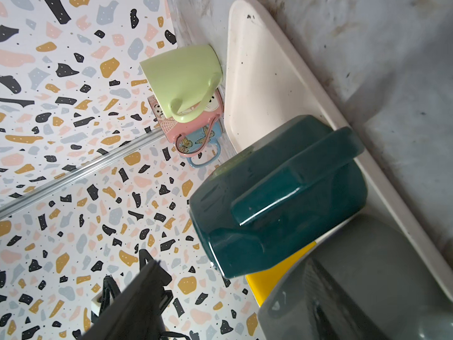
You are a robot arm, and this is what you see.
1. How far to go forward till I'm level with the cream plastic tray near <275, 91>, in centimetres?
13.4 cm
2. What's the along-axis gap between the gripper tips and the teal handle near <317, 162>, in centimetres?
2.6 cm
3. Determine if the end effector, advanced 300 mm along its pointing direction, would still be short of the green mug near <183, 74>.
nope
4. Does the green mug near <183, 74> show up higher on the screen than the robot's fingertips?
yep
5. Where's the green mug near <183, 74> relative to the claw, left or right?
left
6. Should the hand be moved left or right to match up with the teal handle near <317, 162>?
right
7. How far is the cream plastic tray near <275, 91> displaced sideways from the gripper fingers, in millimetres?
right: 42 mm
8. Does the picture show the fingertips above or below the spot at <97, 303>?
above
